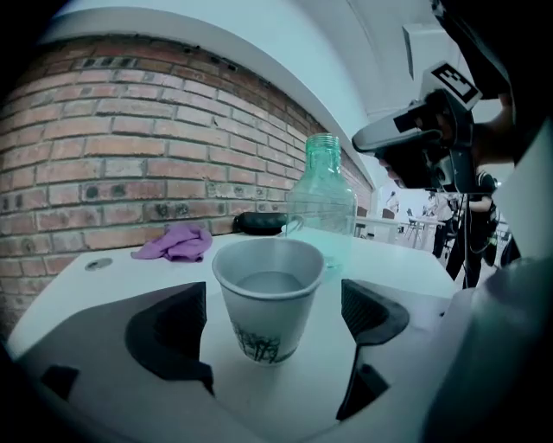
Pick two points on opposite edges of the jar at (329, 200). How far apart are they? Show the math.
Real size ≈ 11.5 cm
Opposite edges: (286, 199), (356, 201)
Size in the image = √((356 - 286)² + (201 - 199)²) = 70 px
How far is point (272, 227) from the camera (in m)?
0.41
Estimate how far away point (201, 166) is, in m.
0.34
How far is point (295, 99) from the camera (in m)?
0.55
